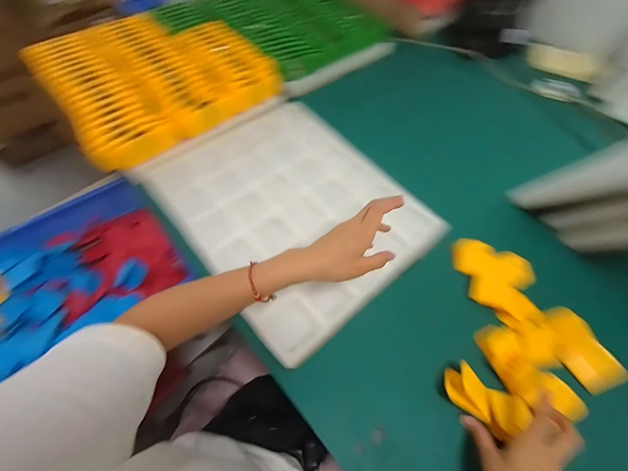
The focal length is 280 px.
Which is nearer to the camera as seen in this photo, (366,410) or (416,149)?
(366,410)

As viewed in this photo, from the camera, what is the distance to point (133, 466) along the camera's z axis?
191 mm

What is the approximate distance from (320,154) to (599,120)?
0.699m

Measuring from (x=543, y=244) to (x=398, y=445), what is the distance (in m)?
0.539

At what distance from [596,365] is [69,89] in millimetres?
977

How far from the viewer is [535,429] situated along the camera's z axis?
0.320 metres

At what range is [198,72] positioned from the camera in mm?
592

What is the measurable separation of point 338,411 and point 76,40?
0.895 m

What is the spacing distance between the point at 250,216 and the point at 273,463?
1.292 ft

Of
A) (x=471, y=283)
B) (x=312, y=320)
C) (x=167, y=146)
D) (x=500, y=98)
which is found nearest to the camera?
(x=312, y=320)

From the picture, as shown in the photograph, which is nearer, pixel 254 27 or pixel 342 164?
pixel 342 164

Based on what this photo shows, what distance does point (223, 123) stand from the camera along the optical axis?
22.72 inches

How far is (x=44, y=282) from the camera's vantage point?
497mm

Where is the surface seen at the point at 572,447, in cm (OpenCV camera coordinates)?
(28.4, 23.2, 30.7)

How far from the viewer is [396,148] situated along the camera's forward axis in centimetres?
63.5

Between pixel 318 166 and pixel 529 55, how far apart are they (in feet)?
2.414

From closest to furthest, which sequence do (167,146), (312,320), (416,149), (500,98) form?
(312,320) → (167,146) → (416,149) → (500,98)

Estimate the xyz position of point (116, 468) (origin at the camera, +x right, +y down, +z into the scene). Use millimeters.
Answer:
(-128, 151, 181)

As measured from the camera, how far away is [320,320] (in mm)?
400

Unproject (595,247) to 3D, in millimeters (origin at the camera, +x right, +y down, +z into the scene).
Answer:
(488, 21, 483)

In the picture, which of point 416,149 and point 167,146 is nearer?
point 167,146

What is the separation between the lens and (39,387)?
0.187 metres

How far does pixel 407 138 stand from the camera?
2.103ft
